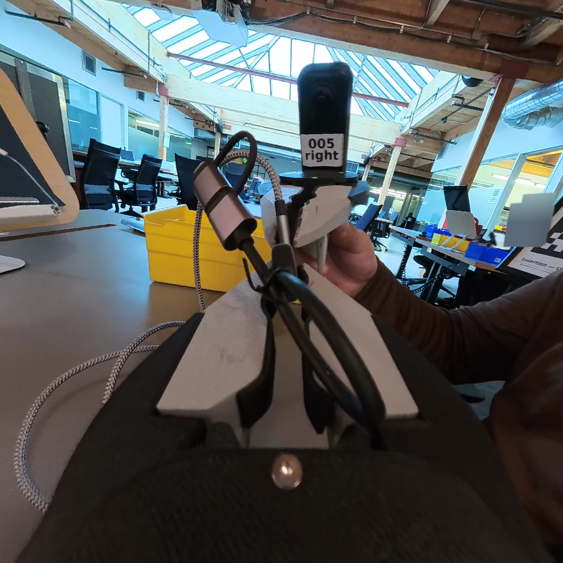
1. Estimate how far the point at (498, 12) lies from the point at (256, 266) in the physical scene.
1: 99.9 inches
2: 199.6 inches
2
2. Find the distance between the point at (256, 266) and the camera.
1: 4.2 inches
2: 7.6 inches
1
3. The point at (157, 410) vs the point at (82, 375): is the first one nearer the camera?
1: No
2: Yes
2
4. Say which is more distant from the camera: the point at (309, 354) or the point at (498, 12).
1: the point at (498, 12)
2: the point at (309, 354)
1
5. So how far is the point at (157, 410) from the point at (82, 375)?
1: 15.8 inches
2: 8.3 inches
2
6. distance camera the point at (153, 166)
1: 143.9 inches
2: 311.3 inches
1
